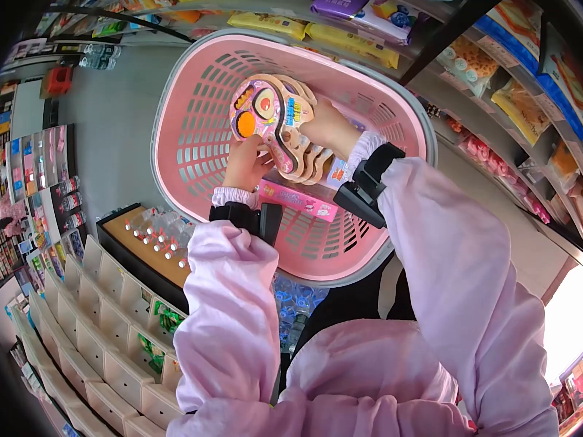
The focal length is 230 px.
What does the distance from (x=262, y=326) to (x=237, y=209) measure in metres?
0.16

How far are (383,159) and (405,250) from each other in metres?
0.09

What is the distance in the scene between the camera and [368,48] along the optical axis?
1.332ft

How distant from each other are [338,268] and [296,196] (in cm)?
17.2

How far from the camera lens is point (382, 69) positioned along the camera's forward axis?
0.45 m

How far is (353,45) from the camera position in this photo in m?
0.41

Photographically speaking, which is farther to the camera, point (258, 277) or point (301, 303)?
point (301, 303)

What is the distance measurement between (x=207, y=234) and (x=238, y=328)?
11.9 centimetres

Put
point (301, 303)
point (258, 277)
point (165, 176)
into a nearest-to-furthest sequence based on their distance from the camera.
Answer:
point (258, 277)
point (165, 176)
point (301, 303)

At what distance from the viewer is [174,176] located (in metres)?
0.37

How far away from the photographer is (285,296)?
3.373ft

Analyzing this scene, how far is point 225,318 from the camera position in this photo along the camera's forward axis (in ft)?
0.71

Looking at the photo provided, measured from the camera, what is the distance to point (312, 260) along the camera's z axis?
1.191 ft

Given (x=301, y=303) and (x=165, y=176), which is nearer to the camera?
(x=165, y=176)

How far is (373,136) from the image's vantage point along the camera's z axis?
8.15 inches

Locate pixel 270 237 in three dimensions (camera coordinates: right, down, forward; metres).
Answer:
(-0.030, 0.027, 0.318)

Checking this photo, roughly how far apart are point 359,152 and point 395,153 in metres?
0.04

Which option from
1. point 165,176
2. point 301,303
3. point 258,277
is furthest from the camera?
point 301,303

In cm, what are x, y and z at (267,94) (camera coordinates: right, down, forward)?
(-4.7, -22.7, 36.6)

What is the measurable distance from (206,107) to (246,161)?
17.0 cm

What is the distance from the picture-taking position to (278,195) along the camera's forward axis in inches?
17.32

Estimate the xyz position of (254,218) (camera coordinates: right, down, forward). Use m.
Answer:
(-0.053, 0.000, 0.322)
